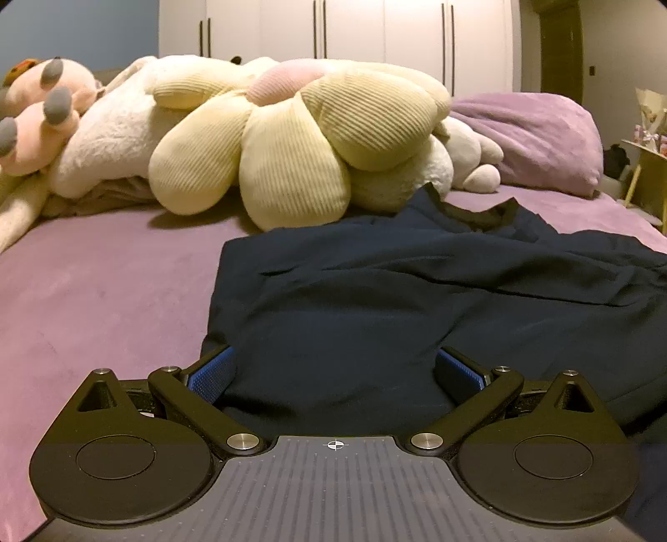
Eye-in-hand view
Question: From where the camera stands, is the spot at pixel (348, 76) or the purple bed at (104, 291) closer?
Answer: The purple bed at (104, 291).

Question: Quick one: depth of the spot at pixel (491, 91)?
Answer: 60.3 inches.

Question: Quick one: depth of the spot at pixel (354, 160)?
Answer: 14.3 inches.

